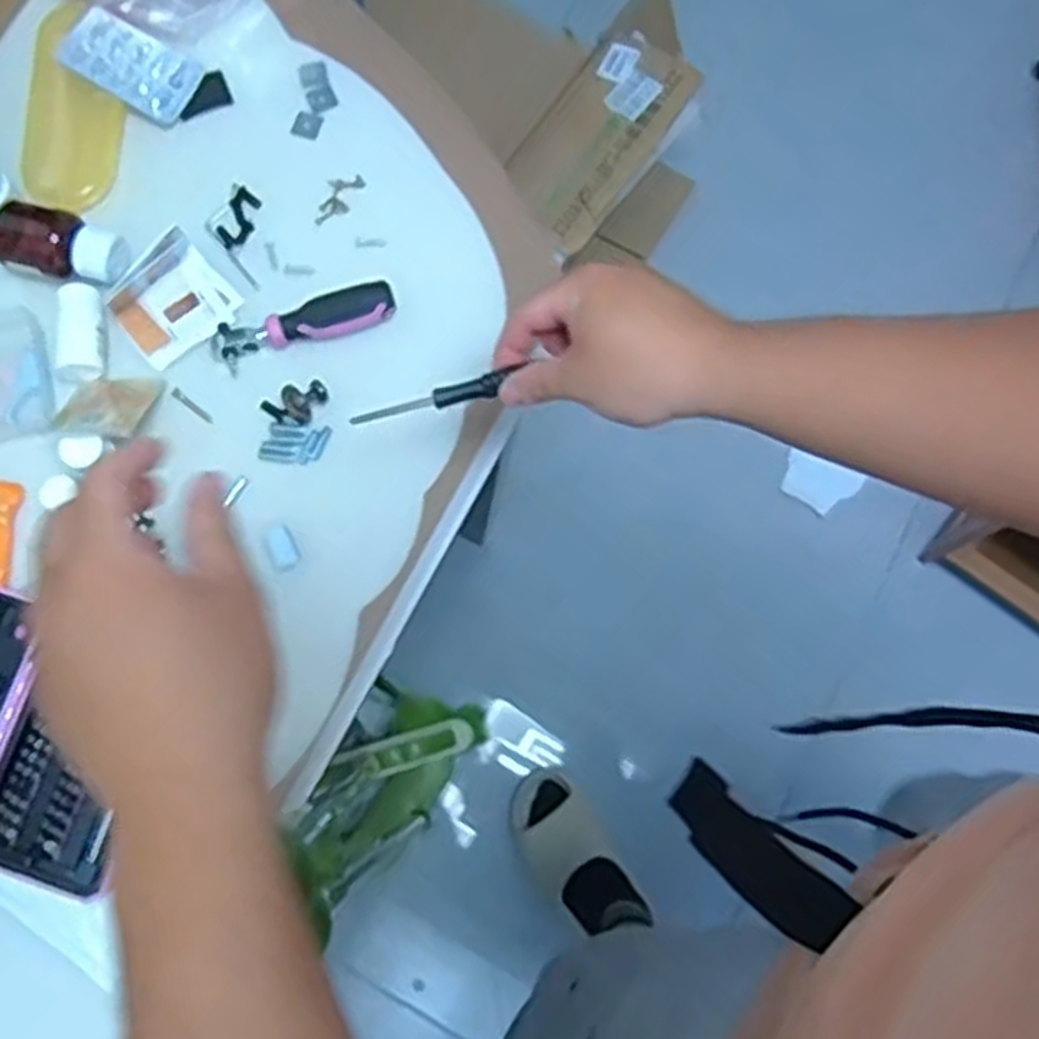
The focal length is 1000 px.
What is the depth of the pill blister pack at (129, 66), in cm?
71.3
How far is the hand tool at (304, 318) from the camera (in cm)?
66.7
